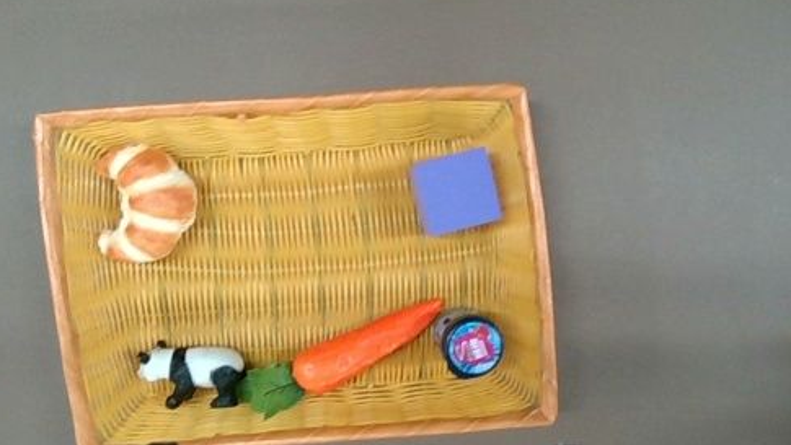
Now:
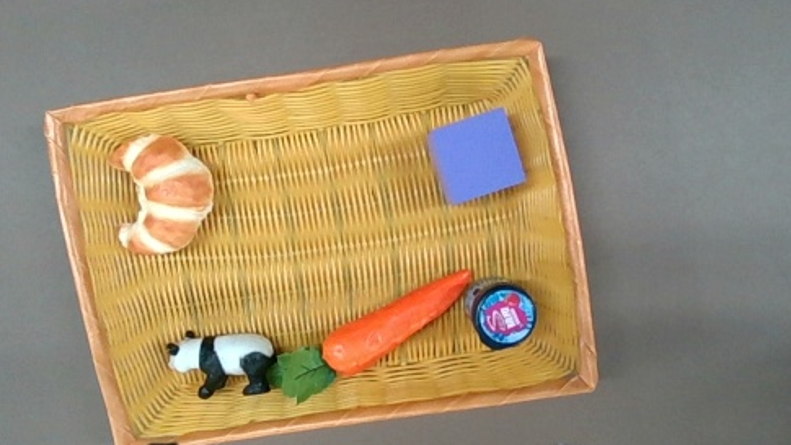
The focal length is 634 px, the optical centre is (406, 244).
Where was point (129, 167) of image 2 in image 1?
[115, 175]
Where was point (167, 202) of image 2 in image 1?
[150, 213]
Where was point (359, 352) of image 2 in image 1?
[329, 372]
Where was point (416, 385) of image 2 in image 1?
[382, 408]
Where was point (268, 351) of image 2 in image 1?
[238, 365]
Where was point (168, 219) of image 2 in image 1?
[150, 229]
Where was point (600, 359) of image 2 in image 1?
[561, 394]
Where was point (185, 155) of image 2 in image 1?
[171, 168]
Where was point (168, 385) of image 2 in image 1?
[136, 393]
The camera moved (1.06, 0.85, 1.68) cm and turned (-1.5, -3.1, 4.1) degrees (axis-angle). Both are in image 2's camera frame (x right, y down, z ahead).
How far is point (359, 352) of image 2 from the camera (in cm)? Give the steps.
Same point in image 1: (329, 372)
Lens distortion: small
Without the rotation = (329, 372) rotated by (1.5, 3.1, -4.1) degrees = (373, 358)
Shift in x = 373 − 359 = 14 px
Pixels from centre = 373 − 406 = -33 px
Depth = (focal length × move right − pixels from centre × move ahead) / shift = (634 × 1.06 − (-33) × 1.68) / 14 = (672.04 − (-55.44)) / 14 = 727.48 / 14 = 52.0 cm
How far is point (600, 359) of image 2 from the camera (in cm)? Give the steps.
Same point in image 1: (561, 394)
Lens distortion: small
Without the rotation = (561, 394) rotated by (1.5, 3.1, -4.1) degrees = (607, 366)
Shift in x = 607 − 600 = 7 px, too small to triangulate
Depth ≈ 57.0 cm
